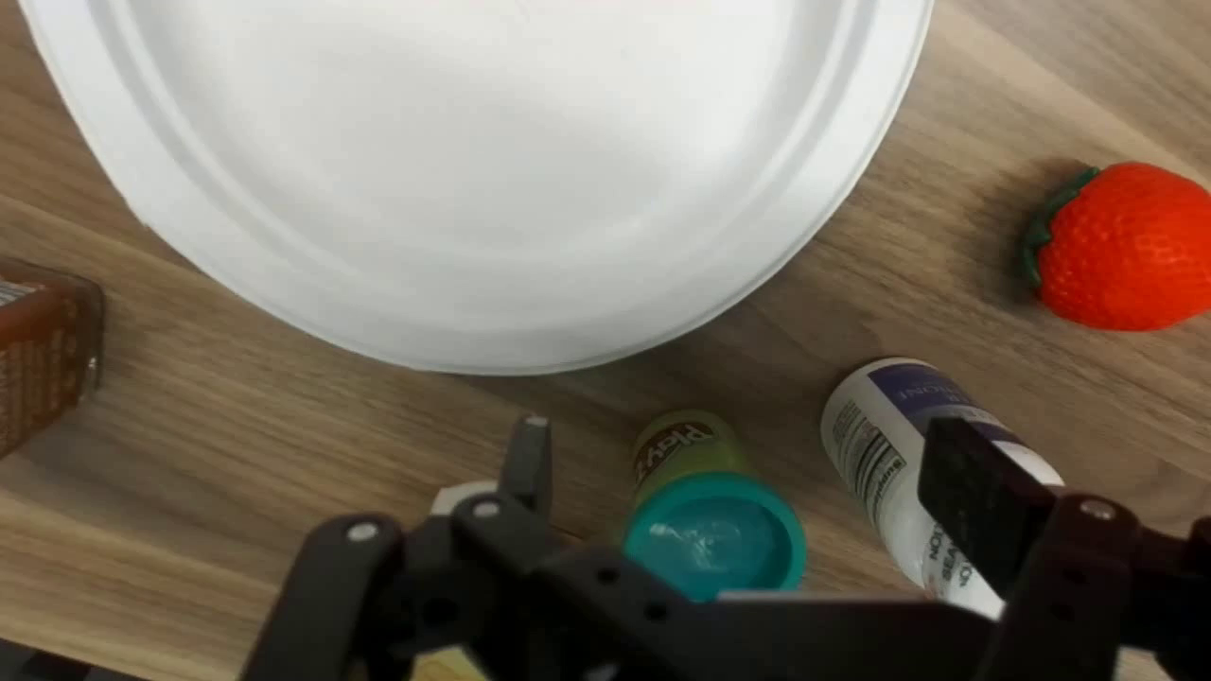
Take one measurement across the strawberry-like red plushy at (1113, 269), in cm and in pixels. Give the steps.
True size ~ 4.5 cm
Opposite edges: (1113, 165), (1113, 330)
Size in pixels = 330 - 165 = 165 px
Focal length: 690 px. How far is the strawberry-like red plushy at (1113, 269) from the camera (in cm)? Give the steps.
Distance = focal length * true size / size in pixels = 690 * 4.5 / 165 = 18.8 cm
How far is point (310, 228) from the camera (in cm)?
19.5
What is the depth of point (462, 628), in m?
0.115
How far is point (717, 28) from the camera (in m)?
0.187
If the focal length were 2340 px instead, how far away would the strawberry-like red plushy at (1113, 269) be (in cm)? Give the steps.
Distance = focal length * true size / size in pixels = 2340 * 4.5 / 165 = 63.8 cm
